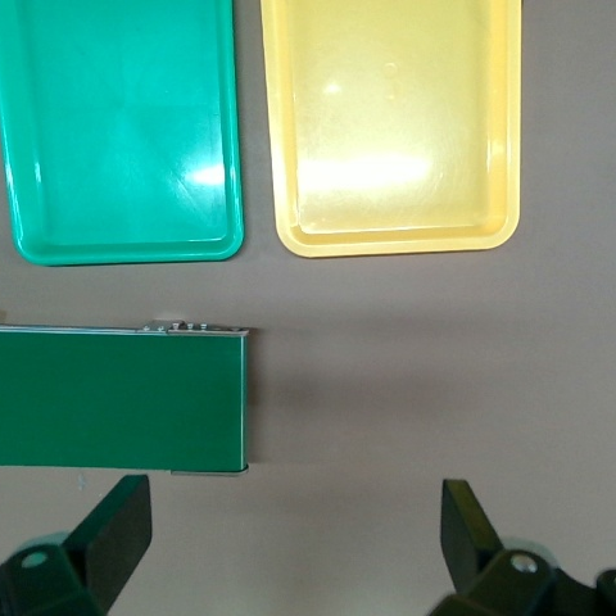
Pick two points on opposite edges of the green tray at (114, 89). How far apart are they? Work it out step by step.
Physical span ≈ 25.1 cm
Edges: (0, 135), (236, 123)
Span in the image = sqrt((236 - 0)^2 + (135 - 123)^2) = 236 px
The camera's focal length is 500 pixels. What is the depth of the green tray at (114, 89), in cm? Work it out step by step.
Depth = focal length * physical span / span in the image = 500 * 25.1 / 236 = 53.2 cm
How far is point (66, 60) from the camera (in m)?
0.535
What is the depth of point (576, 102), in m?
0.544
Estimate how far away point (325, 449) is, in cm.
60.4
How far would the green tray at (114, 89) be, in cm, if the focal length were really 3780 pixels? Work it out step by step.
Depth = focal length * physical span / span in the image = 3780 * 25.1 / 236 = 402.0 cm
